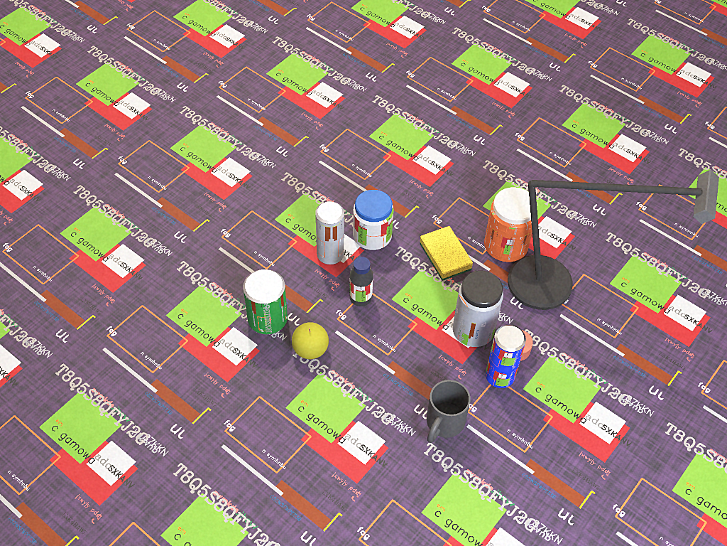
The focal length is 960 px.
* **farther from lens, the bottle near [361, 282] or pixel [515, 114]:** pixel [515, 114]
* **viewer distance to the sponge near [446, 253]:** 1.9 meters
* **measured depth of the can near [265, 301]:** 1.7 meters
* **the jar near [478, 308] distance from viewpoint:** 1.7 meters
* **pixel [25, 29] z-depth:** 2.2 meters
* **3D distance between pixel [25, 29] and the sponge near [446, 253]:** 1.2 meters
* **measured depth of pixel [495, 322]:** 1.7 meters
* **farthest of pixel [432, 510] and pixel [292, 277]:** pixel [292, 277]
